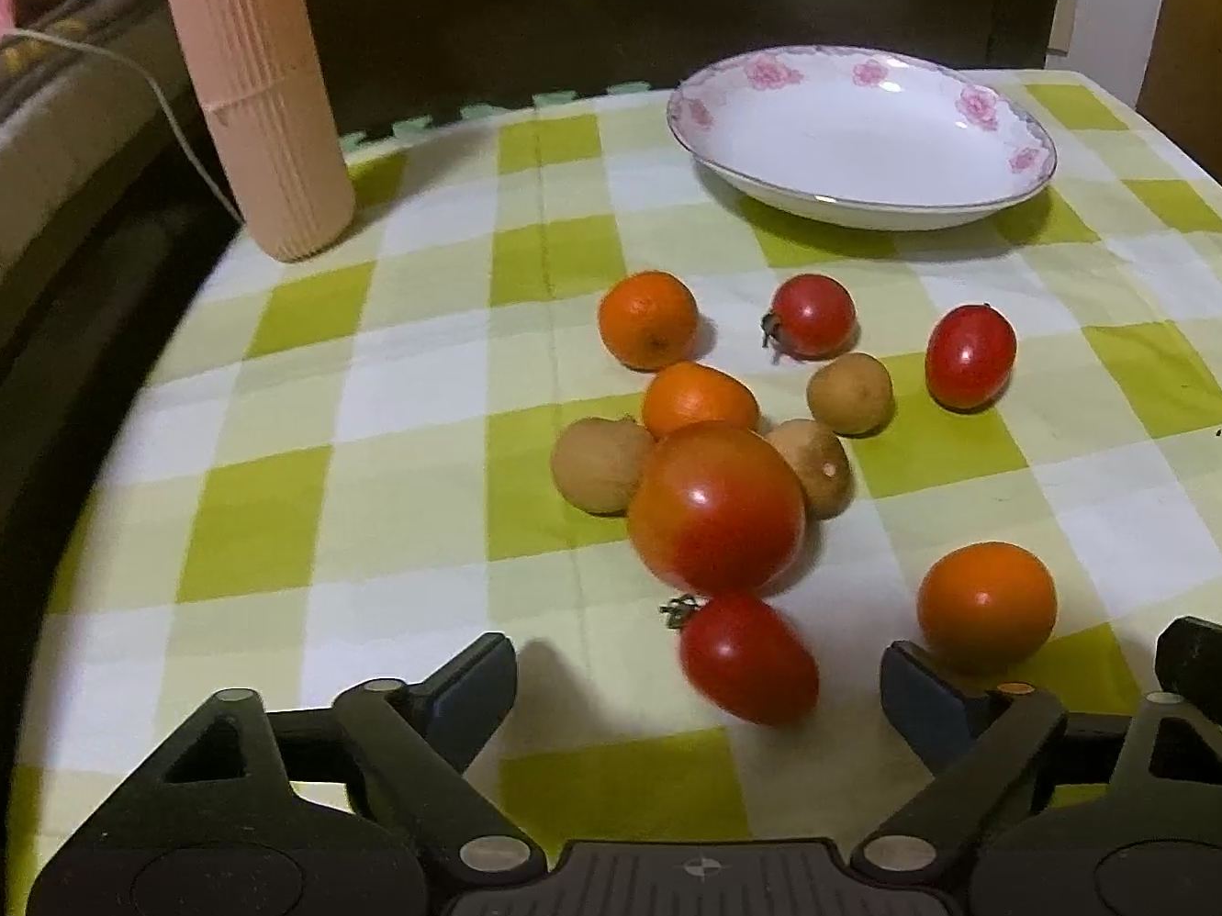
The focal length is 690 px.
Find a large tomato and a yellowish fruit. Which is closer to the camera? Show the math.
Large tomato: pixel (715, 516), depth ≈ 15.0 cm
Yellowish fruit: pixel (599, 458), depth ≈ 17.9 cm
Compare the depths: 15.0 < 17.9
Closer: large tomato
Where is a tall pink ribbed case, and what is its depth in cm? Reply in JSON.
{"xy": [241, 48], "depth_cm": 18.7}
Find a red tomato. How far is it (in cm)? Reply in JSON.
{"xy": [970, 351], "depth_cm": 20.1}
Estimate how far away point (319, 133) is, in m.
0.245
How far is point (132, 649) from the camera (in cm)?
16.0
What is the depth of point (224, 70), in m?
0.190
